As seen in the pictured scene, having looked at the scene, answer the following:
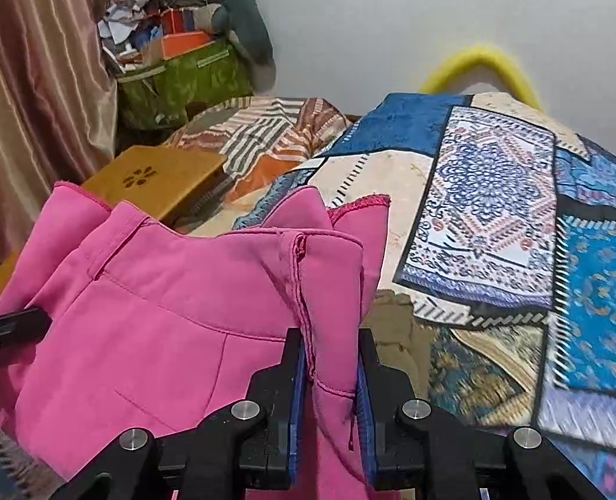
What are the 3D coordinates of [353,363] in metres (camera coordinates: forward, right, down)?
(0.106, 0.014, 0.034)

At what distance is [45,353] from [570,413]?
329mm

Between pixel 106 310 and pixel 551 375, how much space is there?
0.299 meters

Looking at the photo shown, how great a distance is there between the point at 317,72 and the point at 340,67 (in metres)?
0.116

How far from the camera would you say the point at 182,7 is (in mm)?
1234

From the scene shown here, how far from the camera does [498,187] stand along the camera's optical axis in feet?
1.308

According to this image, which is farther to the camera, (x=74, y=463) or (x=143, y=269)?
(x=143, y=269)

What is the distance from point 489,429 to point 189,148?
839 millimetres

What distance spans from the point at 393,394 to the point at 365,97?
146.6 centimetres

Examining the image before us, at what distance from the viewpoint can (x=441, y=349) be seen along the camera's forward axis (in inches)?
11.80

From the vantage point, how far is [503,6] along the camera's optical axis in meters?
0.864

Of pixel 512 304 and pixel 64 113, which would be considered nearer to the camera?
pixel 512 304

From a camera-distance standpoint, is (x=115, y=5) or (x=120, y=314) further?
(x=115, y=5)

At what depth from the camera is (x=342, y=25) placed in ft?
3.968

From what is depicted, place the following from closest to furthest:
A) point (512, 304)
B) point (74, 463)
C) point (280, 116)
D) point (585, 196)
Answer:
point (74, 463)
point (512, 304)
point (585, 196)
point (280, 116)

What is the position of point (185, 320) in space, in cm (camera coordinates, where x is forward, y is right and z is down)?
(16.2, -5.8, 3.3)

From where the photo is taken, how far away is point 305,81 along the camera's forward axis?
1.459 m

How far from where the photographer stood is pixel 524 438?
0.060 m

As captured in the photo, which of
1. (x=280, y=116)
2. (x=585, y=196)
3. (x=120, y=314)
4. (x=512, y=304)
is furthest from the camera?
(x=280, y=116)

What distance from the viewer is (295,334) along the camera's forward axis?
11.0 cm

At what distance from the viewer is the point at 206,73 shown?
1.325 m

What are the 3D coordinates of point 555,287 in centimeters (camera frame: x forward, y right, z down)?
(30.9, 25.4, 3.8)
